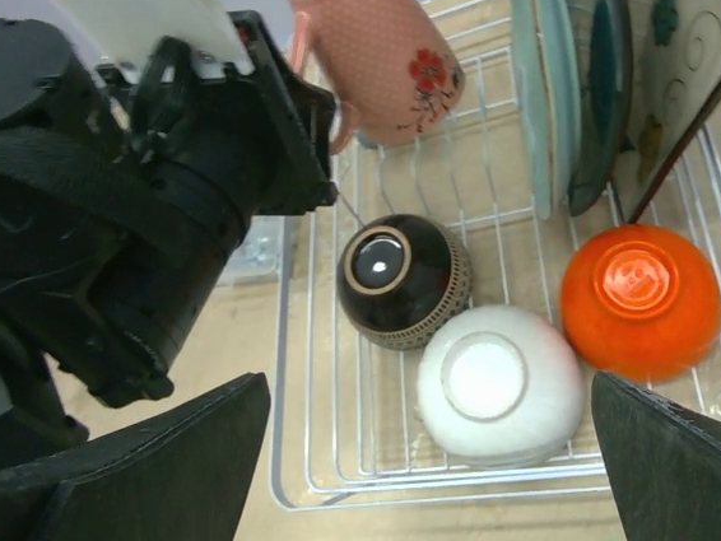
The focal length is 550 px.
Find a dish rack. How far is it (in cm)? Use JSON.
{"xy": [354, 452], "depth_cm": 45.6}
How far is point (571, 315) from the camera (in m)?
0.371
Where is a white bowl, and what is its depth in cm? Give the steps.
Location: (501, 391)
Edge pixels: (500, 306), (500, 466)
Size in the image = 466 - 306 = 160 px
Real size ≈ 10.3 cm
Depth = focal length · real size / size in the image = 550 · 10.3 / 160 = 35.4 cm
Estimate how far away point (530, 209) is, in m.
0.468
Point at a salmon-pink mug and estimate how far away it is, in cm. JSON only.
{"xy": [370, 35], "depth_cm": 30.9}
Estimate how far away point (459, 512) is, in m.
0.410
